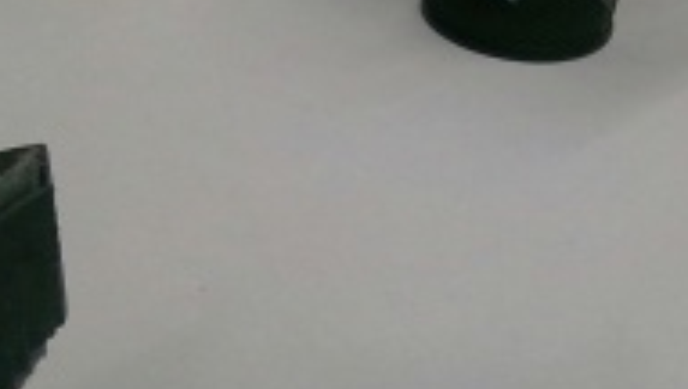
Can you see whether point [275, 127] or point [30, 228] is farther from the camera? Point [275, 127]
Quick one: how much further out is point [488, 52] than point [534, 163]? 5.3 centimetres
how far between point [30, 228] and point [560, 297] 16.4 centimetres
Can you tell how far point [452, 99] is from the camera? 28.4 centimetres
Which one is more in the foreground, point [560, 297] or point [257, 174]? Point [560, 297]
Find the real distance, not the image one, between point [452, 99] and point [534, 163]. 4.4 centimetres
